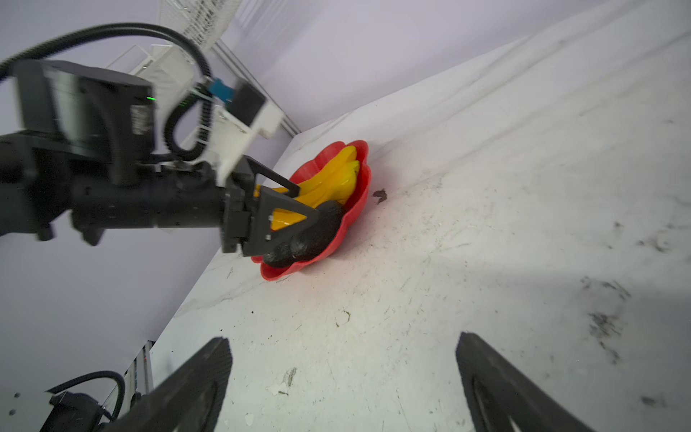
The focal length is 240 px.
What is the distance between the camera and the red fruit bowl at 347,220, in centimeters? 31.3
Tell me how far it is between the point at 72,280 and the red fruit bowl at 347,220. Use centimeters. 68.2
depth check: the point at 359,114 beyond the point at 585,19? Yes.
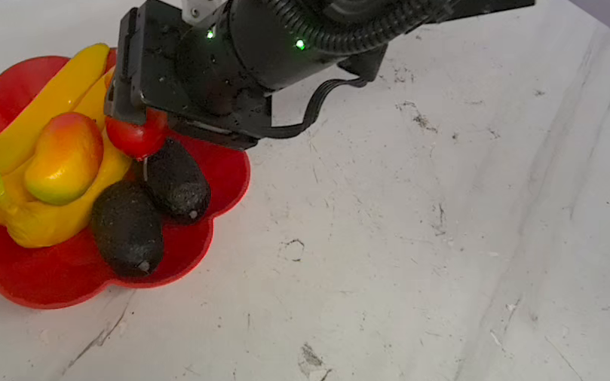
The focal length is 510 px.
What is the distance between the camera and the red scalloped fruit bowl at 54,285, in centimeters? 33.6
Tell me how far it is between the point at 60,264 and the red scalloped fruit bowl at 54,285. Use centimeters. 3.1
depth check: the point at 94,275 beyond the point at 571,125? No.
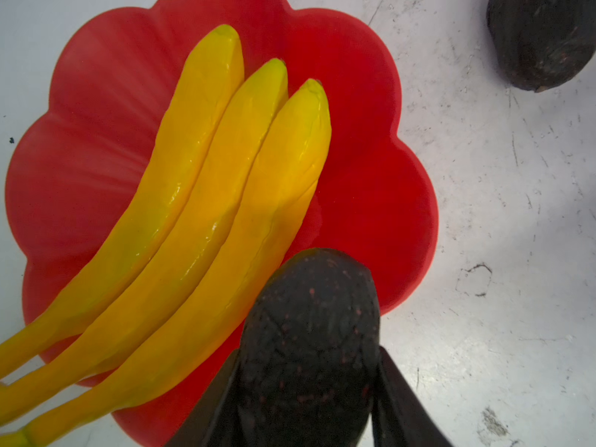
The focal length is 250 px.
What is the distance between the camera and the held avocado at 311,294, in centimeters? 7.6
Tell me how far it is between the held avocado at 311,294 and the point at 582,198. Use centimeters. 19.8
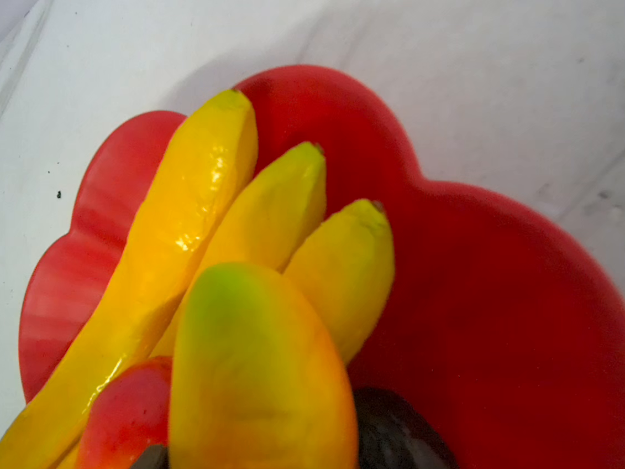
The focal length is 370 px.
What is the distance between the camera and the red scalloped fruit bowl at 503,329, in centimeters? 10.6
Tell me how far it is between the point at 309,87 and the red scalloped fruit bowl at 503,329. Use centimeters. 8.9
